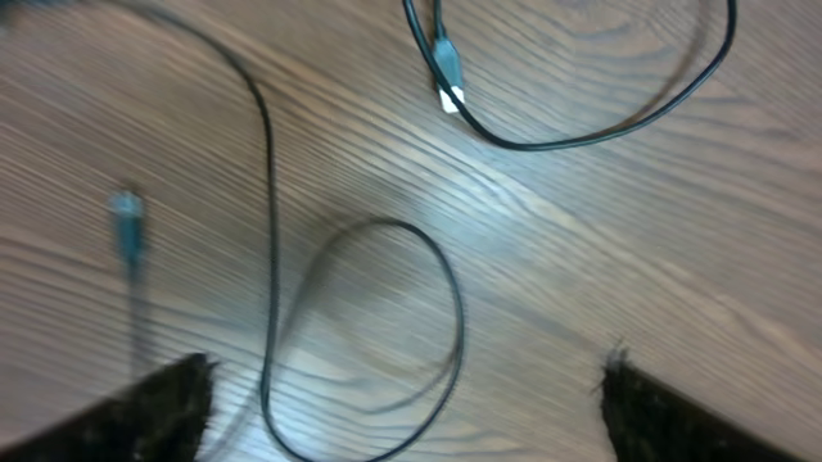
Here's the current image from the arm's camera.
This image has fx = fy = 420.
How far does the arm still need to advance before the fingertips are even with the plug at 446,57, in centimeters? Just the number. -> 19.8
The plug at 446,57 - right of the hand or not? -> Yep
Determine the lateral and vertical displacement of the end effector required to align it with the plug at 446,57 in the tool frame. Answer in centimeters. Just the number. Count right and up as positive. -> 2.1, 5.7
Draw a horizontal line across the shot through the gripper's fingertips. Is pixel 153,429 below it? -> Yep
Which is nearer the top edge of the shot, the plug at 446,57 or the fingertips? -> The plug at 446,57
